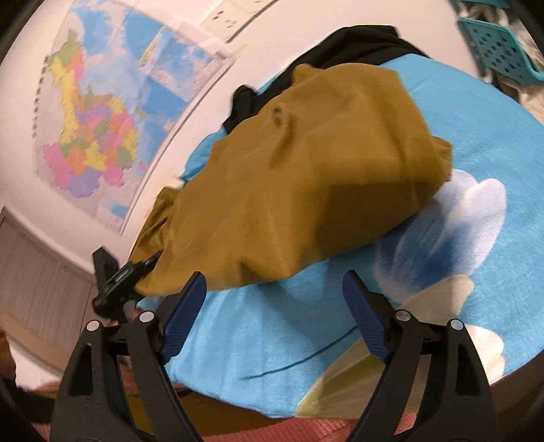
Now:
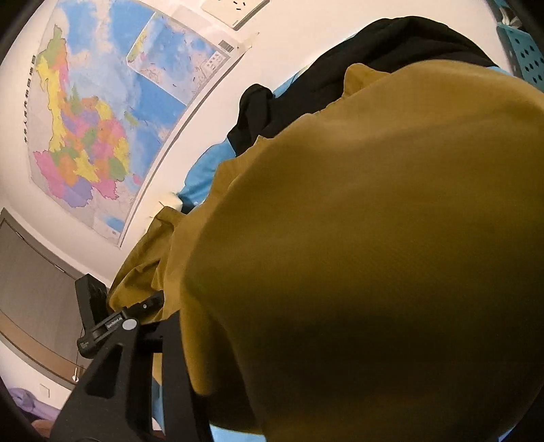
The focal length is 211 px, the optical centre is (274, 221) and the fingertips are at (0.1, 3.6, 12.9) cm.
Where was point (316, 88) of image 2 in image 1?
[283, 85]
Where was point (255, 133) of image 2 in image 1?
[241, 121]
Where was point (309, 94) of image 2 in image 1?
[278, 90]
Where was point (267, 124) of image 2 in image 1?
[250, 114]
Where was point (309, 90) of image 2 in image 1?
[279, 86]
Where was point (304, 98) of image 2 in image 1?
[274, 92]
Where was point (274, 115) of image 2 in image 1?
[255, 107]
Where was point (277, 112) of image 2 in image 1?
[257, 105]
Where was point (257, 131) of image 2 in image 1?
[243, 119]
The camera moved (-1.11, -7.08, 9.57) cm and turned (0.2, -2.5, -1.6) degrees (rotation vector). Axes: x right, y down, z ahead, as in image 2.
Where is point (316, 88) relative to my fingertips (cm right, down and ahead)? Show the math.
Same point in image 1: (283, 85)
Lens distortion: too large to triangulate
Estimated depth ≈ 24.4 cm
Right of the camera ≈ 5.8 cm
Down from the camera ≈ -18.3 cm
From the fingertips = (right, down, depth) - fingertips = (5.8, -18.3, 24.4) - (0.1, 3.6, 12.9) = (5.7, -21.9, 11.5) cm
Is that point where the fingertips would close? no
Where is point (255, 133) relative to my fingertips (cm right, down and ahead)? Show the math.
Same point in image 1: (241, 121)
Lens distortion: too large to triangulate
Estimated depth ≈ 31.8 cm
Right of the camera ≈ -3.0 cm
Down from the camera ≈ -14.2 cm
From the fingertips = (right, down, depth) - fingertips = (-3.0, -14.2, 31.8) - (0.1, 3.6, 12.9) = (-3.1, -17.8, 18.9) cm
Is that point where the fingertips would close? no
